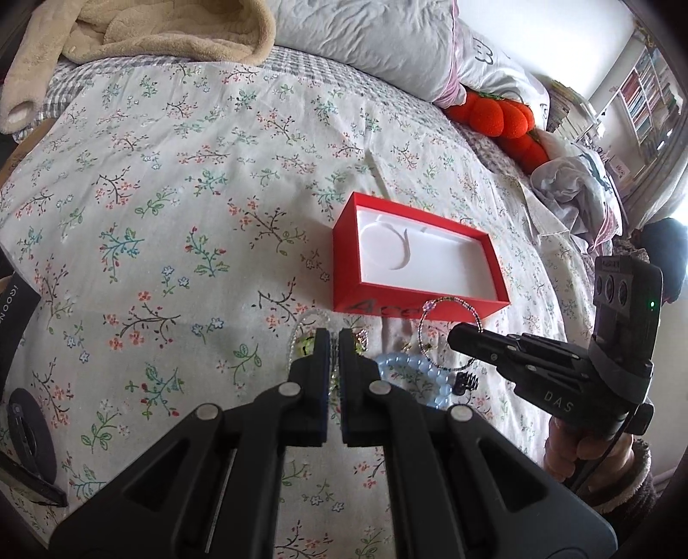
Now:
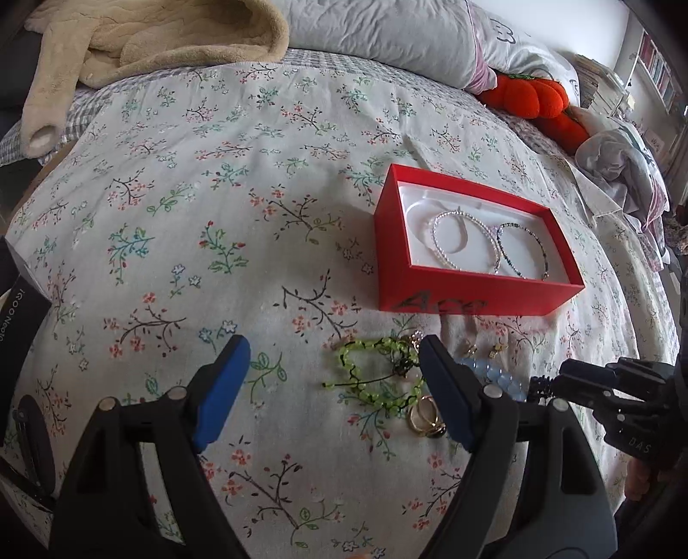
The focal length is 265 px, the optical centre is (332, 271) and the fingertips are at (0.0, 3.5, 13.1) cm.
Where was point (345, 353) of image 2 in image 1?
[306, 345]
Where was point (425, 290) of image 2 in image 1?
[371, 299]
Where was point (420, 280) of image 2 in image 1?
[368, 292]
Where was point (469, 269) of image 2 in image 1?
[409, 286]
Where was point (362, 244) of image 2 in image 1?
[321, 256]
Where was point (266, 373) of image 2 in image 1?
[245, 360]
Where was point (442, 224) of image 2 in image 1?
[390, 244]
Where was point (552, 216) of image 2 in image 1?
[489, 241]
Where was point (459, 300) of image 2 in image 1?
[398, 307]
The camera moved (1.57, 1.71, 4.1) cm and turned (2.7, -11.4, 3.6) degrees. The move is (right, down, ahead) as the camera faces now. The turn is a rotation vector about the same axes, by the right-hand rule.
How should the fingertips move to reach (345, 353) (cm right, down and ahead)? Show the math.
Match in image 1: (306, 345)
Lens distortion: small
Without the rotation = (306, 345) rotated by (-2.7, 11.4, -3.6) degrees = (364, 359)
Disparity in x = 364 − 345 = 19 px
Pixels from centre = 364 − 332 = 32 px
Depth = (focal length × move right − pixels from centre × move ahead) ÷ disparity = (265 × 1.57 − 32 × 4.1) ÷ 19 = (416.05 − 131.2) ÷ 19 = 284.85 ÷ 19 = 15.0 cm
Right of the camera ≈ 0.8 cm
Down from the camera ≈ 4.8 cm
From the fingertips = (right, down, depth) − fingertips = (0.8, 4.8, 15.0) − (0.0, 3.5, 13.1) = (0.8, 1.3, 1.9) cm
Is that point where the fingertips would close? no
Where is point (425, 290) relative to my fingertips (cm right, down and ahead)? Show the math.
Match in image 1: (371, 299)
Lens distortion: small
Without the rotation = (371, 299) rotated by (-2.7, 11.4, -3.6) degrees = (430, 309)
Disparity in y = 309 − 290 = 19 px
Pixels from centre = 309 − 271 = 38 px
Depth = (focal length × move down − pixels from centre × move ahead) ÷ disparity = (265 × 1.71 − 38 × 4.1) ÷ 19 = (453.15 − 155.8) ÷ 19 = 297.35 ÷ 19 = 15.7 cm
Right of the camera ≈ 5.7 cm
Down from the camera ≈ 1.2 cm
From the fingertips = (right, down, depth) − fingertips = (5.7, 1.2, 15.7) − (0.0, 3.5, 13.1) = (5.7, -2.3, 2.6) cm
Is that point where the fingertips would close? no
